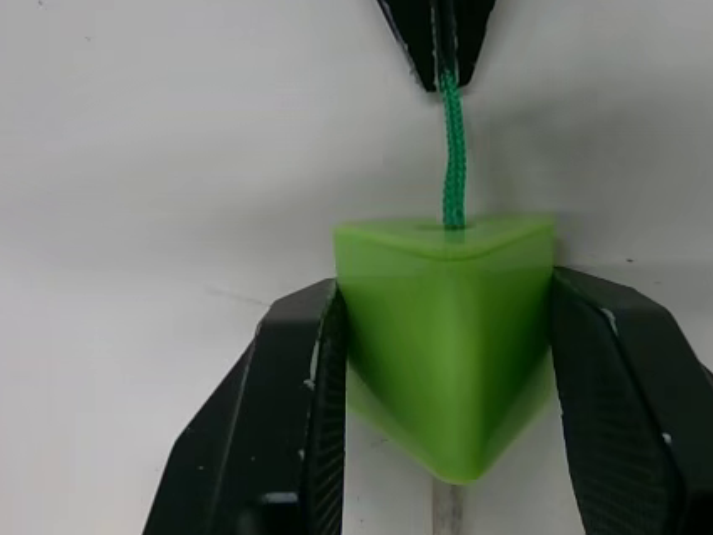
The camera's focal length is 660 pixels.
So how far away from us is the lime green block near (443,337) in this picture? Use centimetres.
That's 7.7 centimetres.

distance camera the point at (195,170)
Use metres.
Close to 0.107 metres.

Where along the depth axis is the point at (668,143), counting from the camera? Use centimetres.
It's 9.8 centimetres away.

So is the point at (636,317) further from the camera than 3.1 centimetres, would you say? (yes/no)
Yes

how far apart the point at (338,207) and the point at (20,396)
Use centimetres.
Approximately 6.3 centimetres.

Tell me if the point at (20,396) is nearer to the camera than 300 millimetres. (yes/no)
Yes

